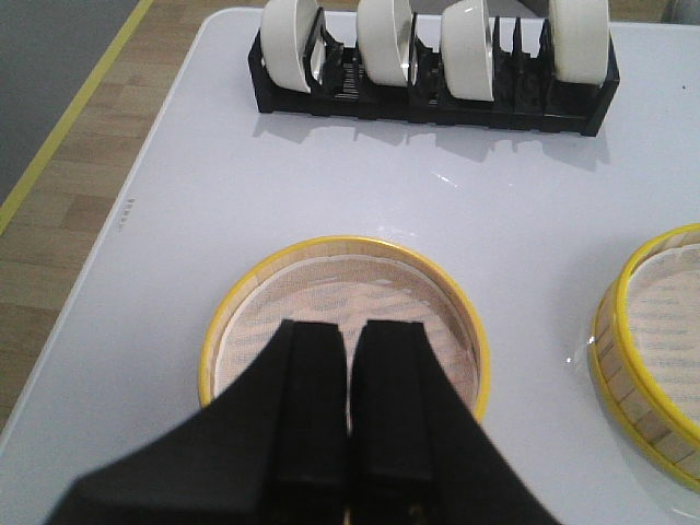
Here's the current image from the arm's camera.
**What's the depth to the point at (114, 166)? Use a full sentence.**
As far as I can tell, the point at (114, 166) is 167.3cm from the camera.

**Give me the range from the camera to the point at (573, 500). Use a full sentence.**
Measured from the camera, the point at (573, 500) is 40.0cm away.

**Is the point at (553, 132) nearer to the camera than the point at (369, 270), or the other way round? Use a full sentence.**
Of the point at (369, 270) and the point at (553, 132), the camera is closer to the point at (369, 270).

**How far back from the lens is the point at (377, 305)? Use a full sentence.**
The range from the camera to the point at (377, 305) is 48.0cm.

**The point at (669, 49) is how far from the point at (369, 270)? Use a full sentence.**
In the real scene, the point at (369, 270) and the point at (669, 49) are separated by 53.1cm, point to point.

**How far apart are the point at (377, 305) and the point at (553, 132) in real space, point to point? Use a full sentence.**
The estimated distance from the point at (553, 132) to the point at (377, 305) is 31.5cm.

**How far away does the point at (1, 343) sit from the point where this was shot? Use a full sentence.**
From the viewpoint of this photo, the point at (1, 343) is 130.9cm away.

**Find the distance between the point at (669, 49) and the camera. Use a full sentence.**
As far as I can tell, the point at (669, 49) is 70.6cm from the camera.

